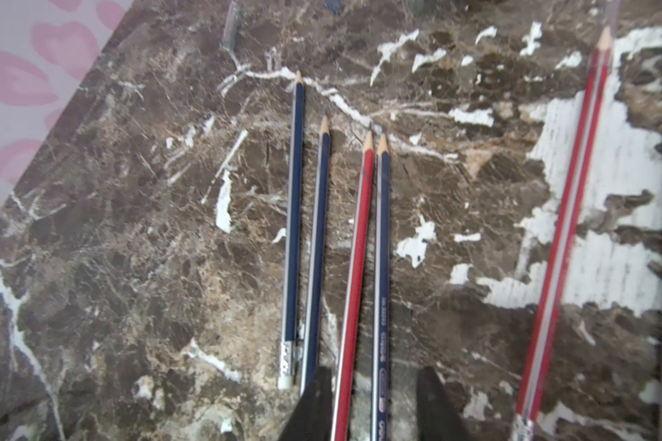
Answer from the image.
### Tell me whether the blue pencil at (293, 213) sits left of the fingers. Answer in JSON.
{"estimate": true}

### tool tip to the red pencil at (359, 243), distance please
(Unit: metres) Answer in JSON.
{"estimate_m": 0.075}

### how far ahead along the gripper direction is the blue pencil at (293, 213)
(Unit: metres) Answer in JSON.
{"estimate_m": 0.099}

